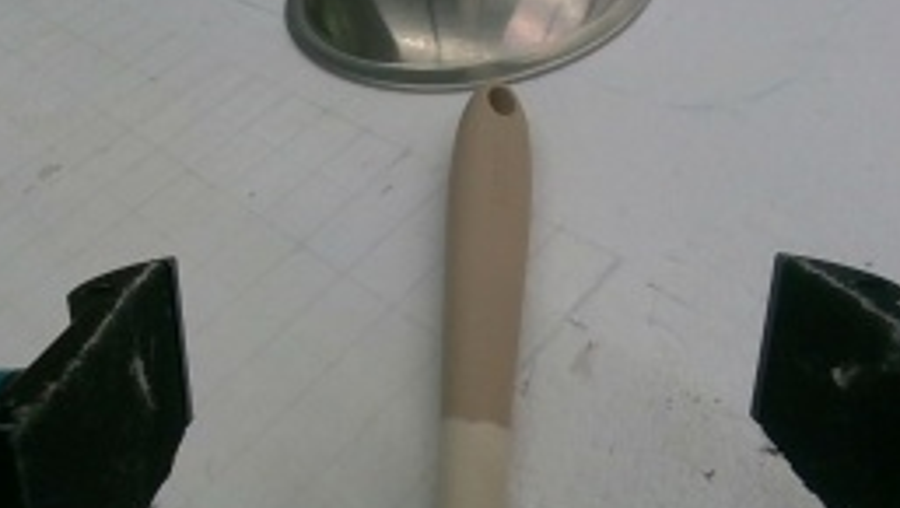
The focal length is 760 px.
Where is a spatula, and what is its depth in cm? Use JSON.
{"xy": [488, 257], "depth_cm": 19.4}
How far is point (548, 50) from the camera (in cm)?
25.9
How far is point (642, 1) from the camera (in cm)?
26.8
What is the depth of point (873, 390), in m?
0.08
